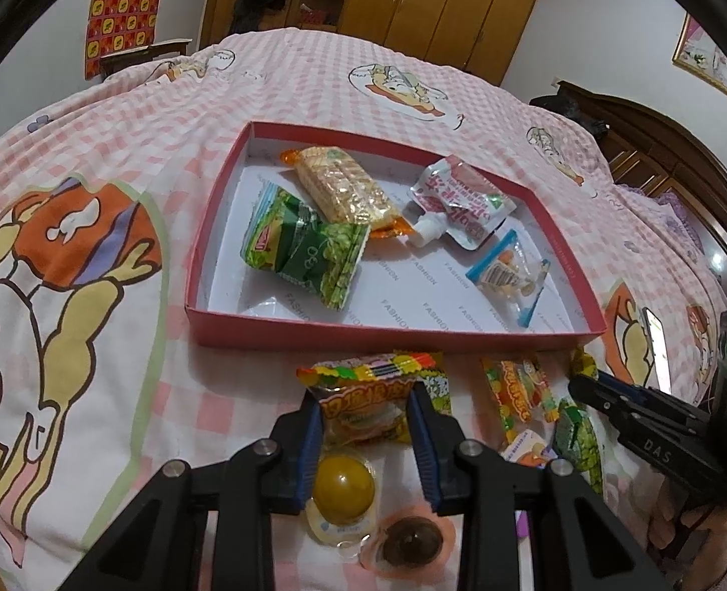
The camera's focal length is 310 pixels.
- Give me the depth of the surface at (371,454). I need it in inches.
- About 5.0 inches
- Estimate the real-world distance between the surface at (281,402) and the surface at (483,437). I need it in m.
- About 0.106 meters
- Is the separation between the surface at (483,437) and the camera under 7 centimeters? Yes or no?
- No
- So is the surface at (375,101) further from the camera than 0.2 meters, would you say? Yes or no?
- Yes
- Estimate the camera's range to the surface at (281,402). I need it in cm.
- About 12.8 centimeters
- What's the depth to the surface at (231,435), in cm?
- About 11.1 centimeters
